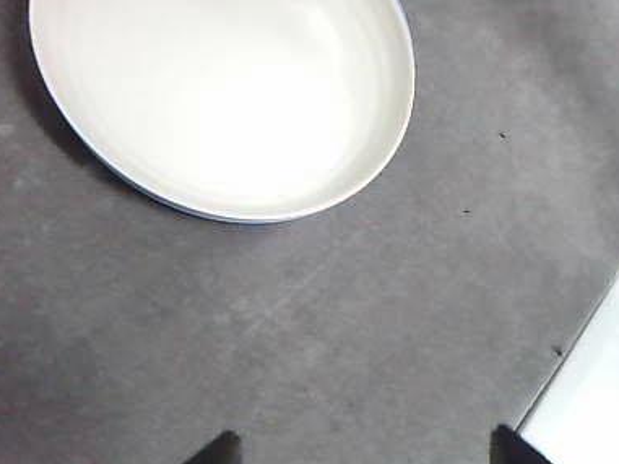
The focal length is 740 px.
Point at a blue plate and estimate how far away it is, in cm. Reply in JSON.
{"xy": [218, 211], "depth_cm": 37.4}
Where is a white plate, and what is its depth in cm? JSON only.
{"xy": [218, 44], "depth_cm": 43.8}
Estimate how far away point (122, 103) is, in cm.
38.9
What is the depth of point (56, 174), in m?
0.364
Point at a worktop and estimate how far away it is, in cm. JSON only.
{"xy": [82, 336], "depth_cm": 33.7}
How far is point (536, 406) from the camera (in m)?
0.438
